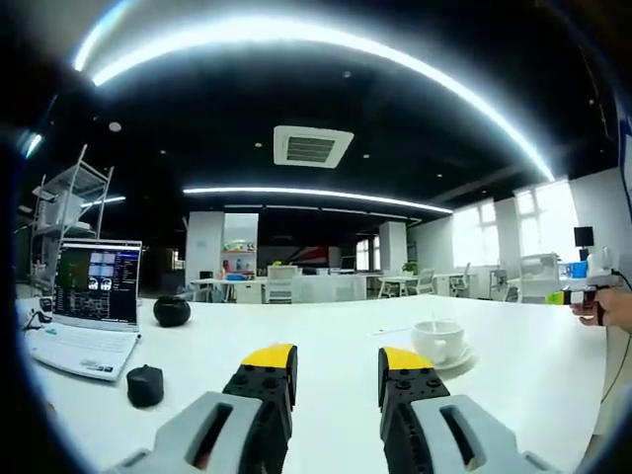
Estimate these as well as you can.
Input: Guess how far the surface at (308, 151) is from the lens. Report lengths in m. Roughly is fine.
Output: about 2.5 m
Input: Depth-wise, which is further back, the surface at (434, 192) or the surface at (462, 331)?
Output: the surface at (434, 192)
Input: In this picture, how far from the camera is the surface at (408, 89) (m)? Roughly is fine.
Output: about 1.5 m
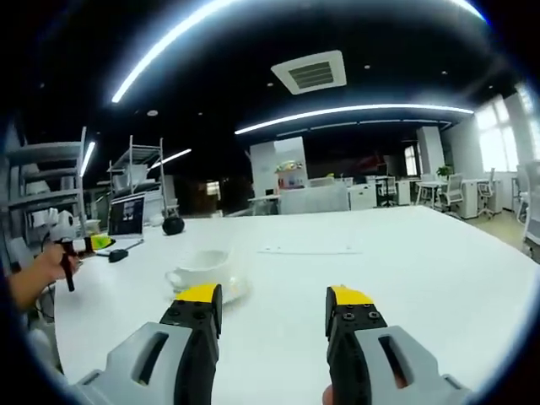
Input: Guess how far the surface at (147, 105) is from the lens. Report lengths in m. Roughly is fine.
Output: about 2.2 m
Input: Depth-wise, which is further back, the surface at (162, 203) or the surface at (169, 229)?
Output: the surface at (162, 203)
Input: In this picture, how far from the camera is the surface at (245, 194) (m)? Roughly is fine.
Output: about 5.6 m
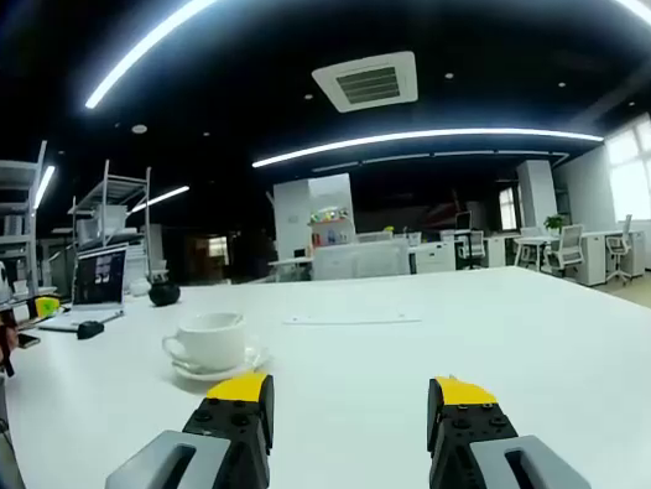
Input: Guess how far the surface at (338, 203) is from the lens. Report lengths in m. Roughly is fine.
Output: about 4.3 m
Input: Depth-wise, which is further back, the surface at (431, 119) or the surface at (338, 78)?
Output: the surface at (431, 119)
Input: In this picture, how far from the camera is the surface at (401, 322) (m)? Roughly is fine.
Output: about 0.5 m
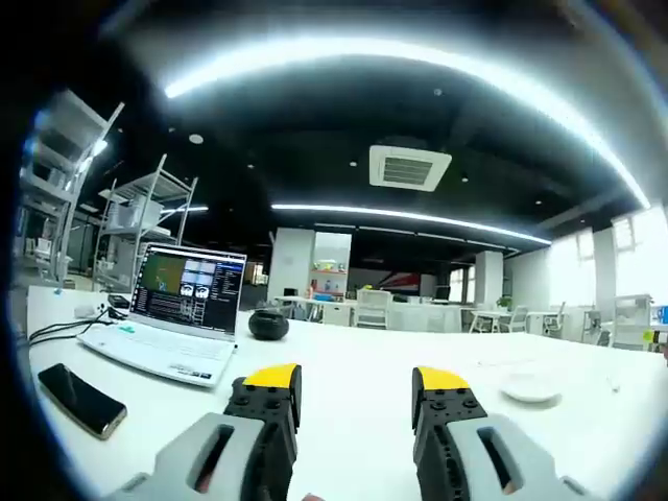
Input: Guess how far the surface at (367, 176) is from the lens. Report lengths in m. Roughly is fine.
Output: about 3.0 m
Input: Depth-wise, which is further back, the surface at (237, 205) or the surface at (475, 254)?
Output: the surface at (475, 254)
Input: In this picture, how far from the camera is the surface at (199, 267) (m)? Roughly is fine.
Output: about 0.5 m
